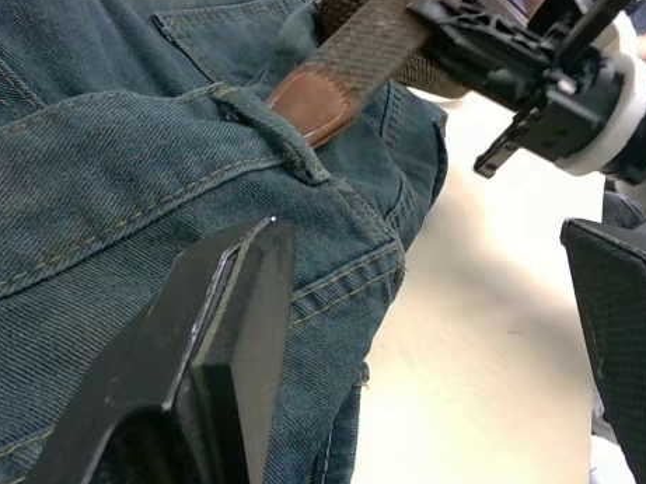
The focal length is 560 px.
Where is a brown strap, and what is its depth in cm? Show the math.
Location: (325, 93)
Opposite edges: (347, 23), (394, 72)
Apparent size = √((394 - 347)² + (72 - 23)²) = 68 px
Physical size ≈ 2.7 cm
Depth = focal length × physical size / apparent size = 560 × 2.7 / 68 = 22.2 cm
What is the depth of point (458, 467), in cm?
20.3
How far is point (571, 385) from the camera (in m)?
0.280
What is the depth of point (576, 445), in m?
0.255
